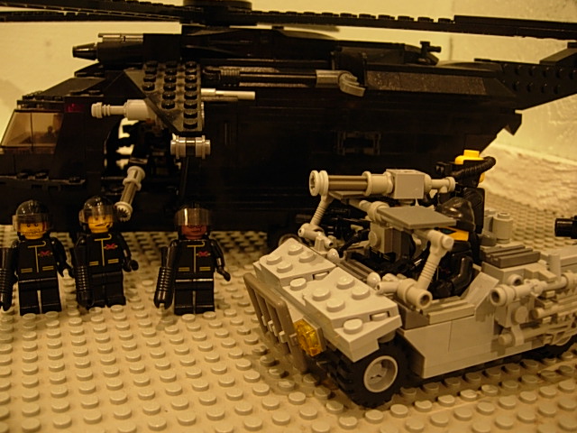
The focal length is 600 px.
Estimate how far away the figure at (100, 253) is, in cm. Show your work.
Endpoints: (95, 196), (110, 306)
Real span ≈ 4.3 cm
Apparent span = √((110 − 95)² + (306 − 196)²) = 111 px
Depth = focal length × real span ÷ apparent span = 600 × 4.3 ÷ 111 = 23.2 cm
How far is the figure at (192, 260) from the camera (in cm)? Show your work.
Endpoints: (191, 207), (191, 314)
Real span ≈ 4.2 cm
Apparent span = 314 − 207 = 107 px
Depth = focal length × real span ÷ apparent span = 600 × 4.2 ÷ 107 = 23.6 cm
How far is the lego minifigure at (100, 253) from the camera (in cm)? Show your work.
Endpoints: (96, 196), (111, 306)
Real span ≈ 4.3 cm
Apparent span = √((111 − 96)² + (306 − 196)²) = 111 px
Depth = focal length × real span ÷ apparent span = 600 × 4.3 ÷ 111 = 23.2 cm
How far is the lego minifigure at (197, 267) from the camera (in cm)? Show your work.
Endpoints: (200, 207), (184, 314)
Real span ≈ 4.2 cm
Apparent span = √((200 − 184)² + (314 − 207)²) = 108 px
Depth = focal length × real span ÷ apparent span = 600 × 4.2 ÷ 108 = 23.3 cm
